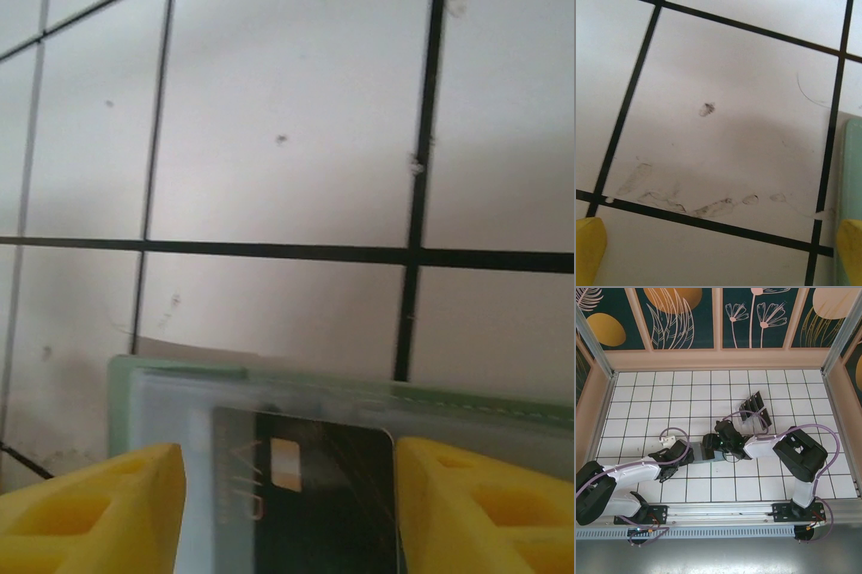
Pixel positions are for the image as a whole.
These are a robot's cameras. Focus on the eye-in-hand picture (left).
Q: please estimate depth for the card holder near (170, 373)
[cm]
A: 14.0cm
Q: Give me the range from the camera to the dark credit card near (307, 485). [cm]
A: 11.3cm
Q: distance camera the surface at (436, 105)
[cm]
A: 10.6cm
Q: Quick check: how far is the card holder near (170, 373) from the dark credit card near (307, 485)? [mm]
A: 53mm
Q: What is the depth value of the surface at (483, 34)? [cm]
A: 10.1cm
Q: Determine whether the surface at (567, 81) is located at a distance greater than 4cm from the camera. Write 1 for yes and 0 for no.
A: 1
